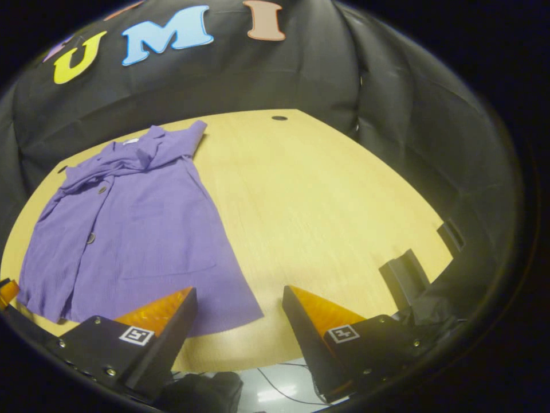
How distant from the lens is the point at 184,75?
0.412 metres

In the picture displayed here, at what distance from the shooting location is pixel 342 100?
599mm

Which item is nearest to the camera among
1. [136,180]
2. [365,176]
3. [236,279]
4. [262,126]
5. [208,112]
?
[236,279]

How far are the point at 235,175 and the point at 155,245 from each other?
171 mm

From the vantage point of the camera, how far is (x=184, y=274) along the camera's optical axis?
150mm

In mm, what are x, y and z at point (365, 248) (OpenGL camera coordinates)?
(114, -56, -202)

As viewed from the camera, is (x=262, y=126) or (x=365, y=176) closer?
(x=365, y=176)

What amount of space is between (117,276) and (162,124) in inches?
24.82

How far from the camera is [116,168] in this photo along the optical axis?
253 mm

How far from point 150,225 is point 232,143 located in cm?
27.1

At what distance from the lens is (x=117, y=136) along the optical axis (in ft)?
1.513

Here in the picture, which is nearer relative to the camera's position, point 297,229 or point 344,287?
point 344,287

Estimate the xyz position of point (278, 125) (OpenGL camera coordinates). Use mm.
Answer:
(20, 263, -485)

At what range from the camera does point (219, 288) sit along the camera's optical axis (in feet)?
0.481

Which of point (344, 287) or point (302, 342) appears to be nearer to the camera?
point (302, 342)

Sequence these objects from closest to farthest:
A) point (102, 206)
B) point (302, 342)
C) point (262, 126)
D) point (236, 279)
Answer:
point (302, 342), point (236, 279), point (102, 206), point (262, 126)

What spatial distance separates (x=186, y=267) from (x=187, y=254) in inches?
0.64

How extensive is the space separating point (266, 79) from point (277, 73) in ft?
0.169

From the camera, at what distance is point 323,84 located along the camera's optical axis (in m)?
0.560

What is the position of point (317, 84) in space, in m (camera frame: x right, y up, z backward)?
(0.198, 0.543, -0.565)

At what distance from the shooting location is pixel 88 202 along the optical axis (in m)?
0.195

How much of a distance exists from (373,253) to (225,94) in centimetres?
67.9

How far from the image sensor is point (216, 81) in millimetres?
478
